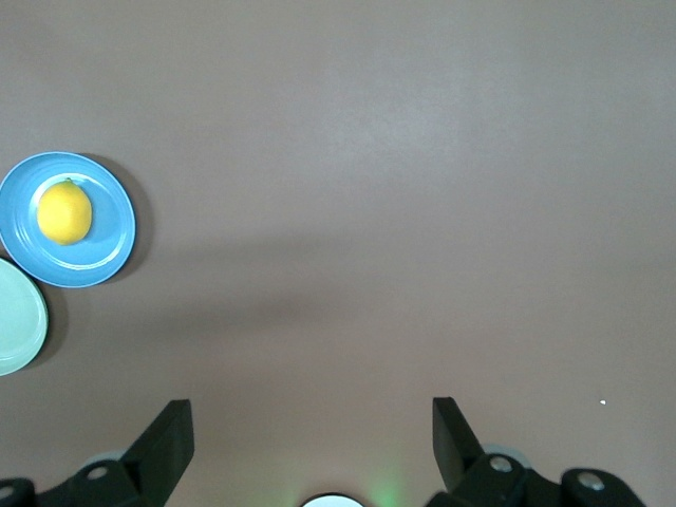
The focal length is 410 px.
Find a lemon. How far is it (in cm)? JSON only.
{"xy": [66, 213], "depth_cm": 55.1}
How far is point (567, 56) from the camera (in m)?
0.57
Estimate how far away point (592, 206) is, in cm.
61.5
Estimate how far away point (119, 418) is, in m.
0.68
